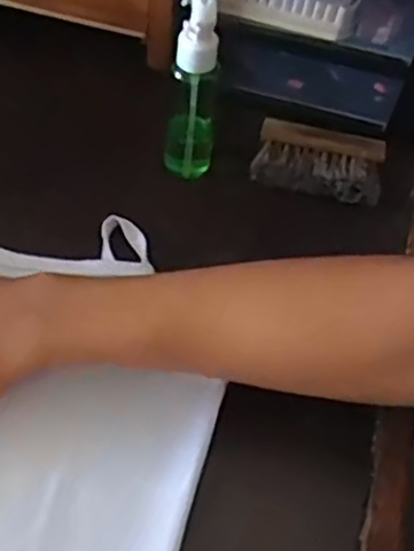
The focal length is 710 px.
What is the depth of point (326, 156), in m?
0.524
